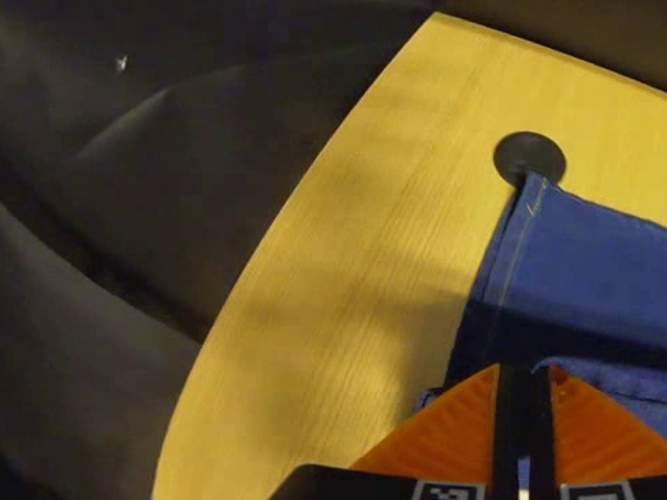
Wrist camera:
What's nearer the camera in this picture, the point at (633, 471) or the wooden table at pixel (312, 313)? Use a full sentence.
Of the two, the point at (633, 471) and the wooden table at pixel (312, 313), the one nearest the camera is the point at (633, 471).

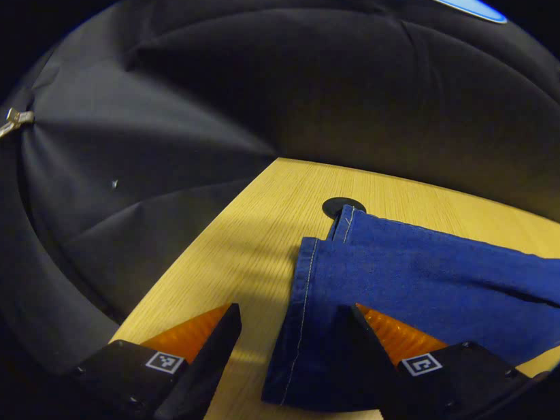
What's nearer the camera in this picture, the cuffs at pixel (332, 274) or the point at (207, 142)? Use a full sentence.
Of the two, the cuffs at pixel (332, 274) and the point at (207, 142), the one nearest the camera is the cuffs at pixel (332, 274).

